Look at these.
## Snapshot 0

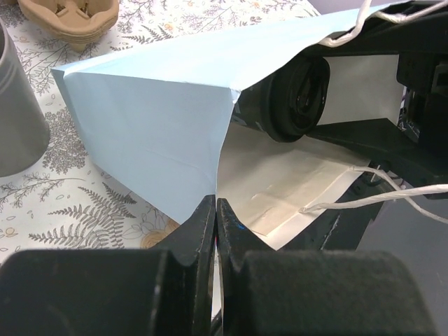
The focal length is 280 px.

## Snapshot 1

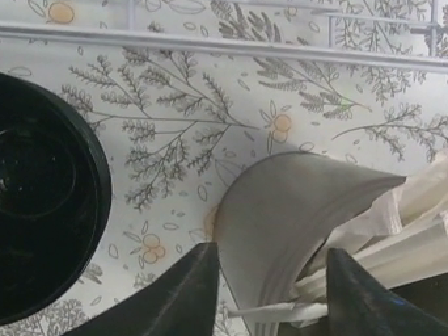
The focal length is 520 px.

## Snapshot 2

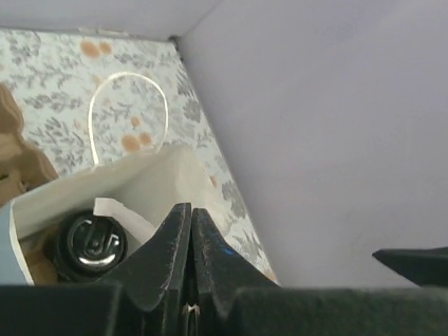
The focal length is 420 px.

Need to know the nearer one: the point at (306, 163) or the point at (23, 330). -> The point at (23, 330)
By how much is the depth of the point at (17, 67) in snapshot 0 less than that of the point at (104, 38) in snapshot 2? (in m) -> 0.605m
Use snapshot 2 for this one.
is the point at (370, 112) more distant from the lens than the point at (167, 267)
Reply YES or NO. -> YES
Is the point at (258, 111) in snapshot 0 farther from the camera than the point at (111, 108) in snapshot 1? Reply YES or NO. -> NO
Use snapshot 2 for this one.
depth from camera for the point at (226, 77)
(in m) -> Roughly 0.961m
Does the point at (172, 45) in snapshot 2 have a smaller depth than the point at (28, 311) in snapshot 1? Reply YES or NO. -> NO
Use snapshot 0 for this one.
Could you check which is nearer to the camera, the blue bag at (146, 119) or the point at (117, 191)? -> The blue bag at (146, 119)
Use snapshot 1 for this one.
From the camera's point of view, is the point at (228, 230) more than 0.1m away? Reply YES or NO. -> YES
